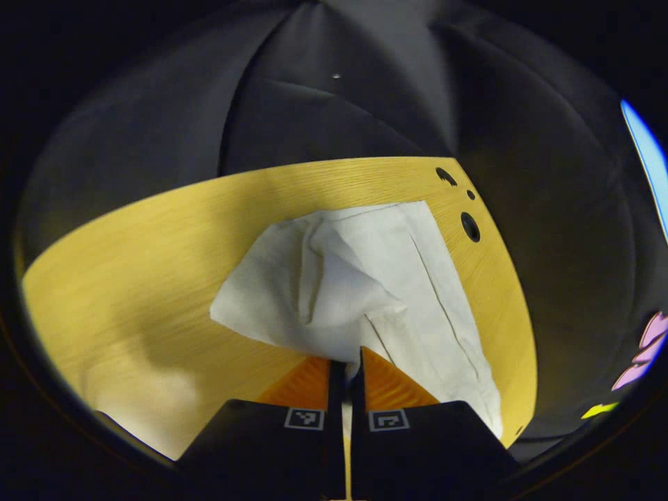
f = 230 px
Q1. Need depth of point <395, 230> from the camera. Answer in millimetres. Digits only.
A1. 219

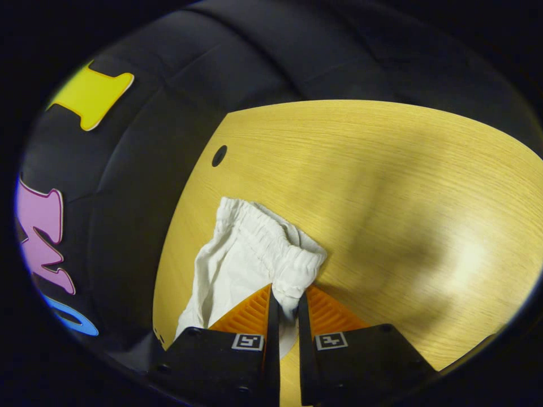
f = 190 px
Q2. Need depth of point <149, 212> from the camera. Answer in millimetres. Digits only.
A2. 441

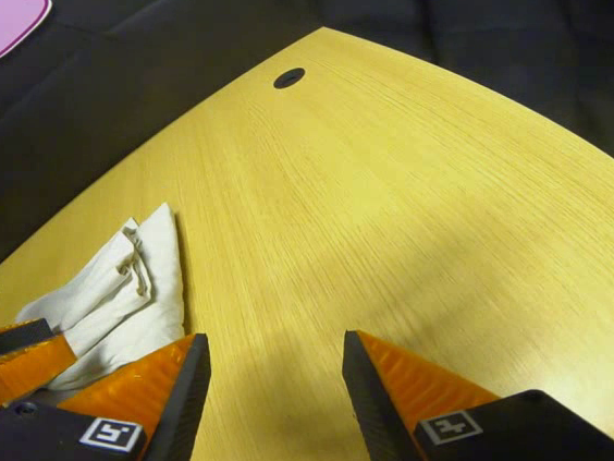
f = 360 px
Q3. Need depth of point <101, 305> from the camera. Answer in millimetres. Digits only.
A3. 335

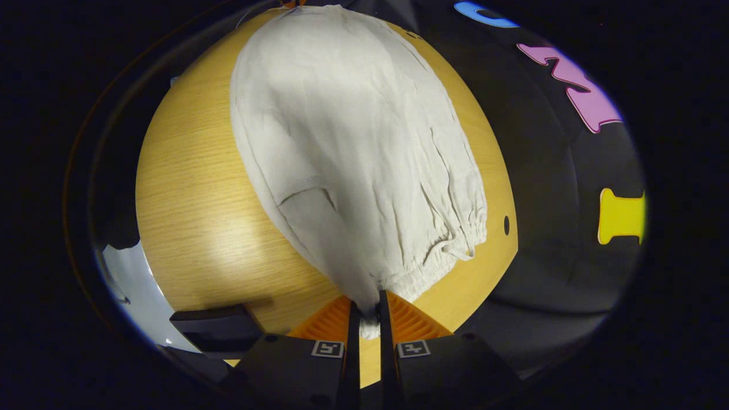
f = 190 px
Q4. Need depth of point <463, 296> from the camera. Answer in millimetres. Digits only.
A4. 226

